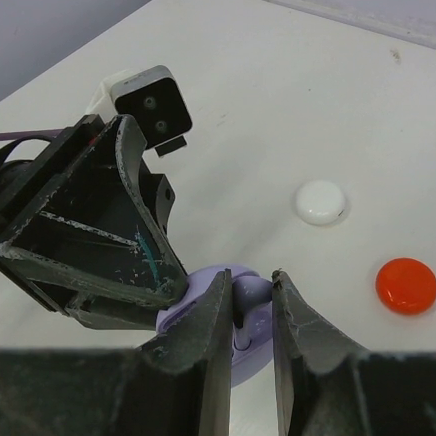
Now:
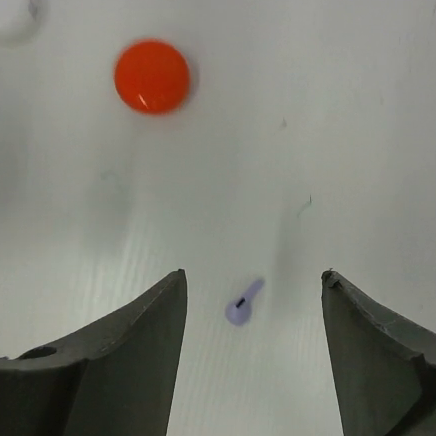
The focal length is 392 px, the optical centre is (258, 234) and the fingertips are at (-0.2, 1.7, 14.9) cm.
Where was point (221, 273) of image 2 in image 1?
out of view
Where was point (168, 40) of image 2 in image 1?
[426, 266]
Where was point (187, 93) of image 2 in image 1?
[430, 309]
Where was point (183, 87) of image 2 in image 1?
[430, 303]
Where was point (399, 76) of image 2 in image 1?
out of view
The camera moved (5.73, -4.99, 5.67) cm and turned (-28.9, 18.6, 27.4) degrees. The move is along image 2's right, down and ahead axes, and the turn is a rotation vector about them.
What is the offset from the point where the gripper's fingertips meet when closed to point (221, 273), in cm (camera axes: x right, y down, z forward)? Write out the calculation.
Match in image 1: out of view, so can't triangulate
Depth by eye: about 26.5 cm
Right of the camera = (x - centre x) * depth / focal length = (221 - 258) * 26.5 / 392 = -2.5 cm
Down from the camera = (y - centre y) * depth / focal length = (273 - 234) * 26.5 / 392 = 2.6 cm
Offset = (right, down, depth) - fingertips = (-2.5, 2.6, 26.5) - (-0.2, 1.7, 14.9) = (-2.3, 0.9, 11.6) cm
Between the fingers? no
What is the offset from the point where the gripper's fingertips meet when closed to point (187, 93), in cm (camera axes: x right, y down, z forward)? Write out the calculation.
Match in image 1: (430, 309)
Lens distortion: small
With the camera's turn undone = (430, 309) rotated by (28.9, -18.6, -27.4) degrees = (269, 56)
Shift in x = 269 - 187 = 82 px
Pixels from centre = 269 - 258 = 11 px
Depth = (focal length * move right - pixels from centre * move ahead) / shift = (392 * 5.73 - 11 * 5.67) / 82 = (2246.16 - 62.37) / 82 = 2183.79 / 82 = 26.6 cm
Right of the camera = (x - centre x) * depth / focal length = (187 - 258) * 26.6 / 392 = -4.8 cm
Down from the camera = (y - centre y) * depth / focal length = (93 - 234) * 26.6 / 392 = -9.6 cm
Offset = (right, down, depth) - fingertips = (-4.8, -9.6, 26.6) - (-0.2, 1.7, 14.9) = (-4.6, -11.3, 11.7) cm
Between the fingers? no
